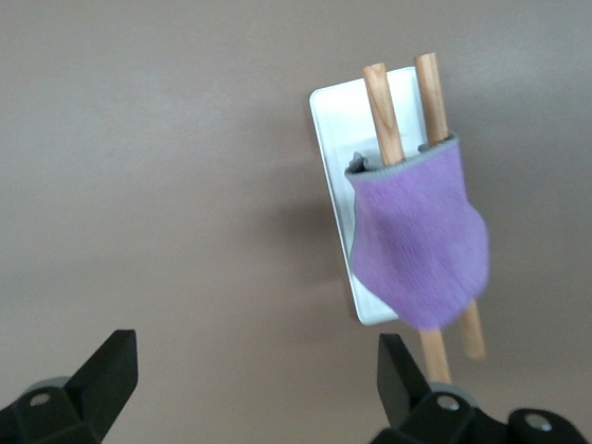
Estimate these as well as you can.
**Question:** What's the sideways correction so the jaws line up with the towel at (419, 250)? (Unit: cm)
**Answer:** right by 10.2 centimetres

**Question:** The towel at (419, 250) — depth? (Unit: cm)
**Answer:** approx. 28.1 centimetres

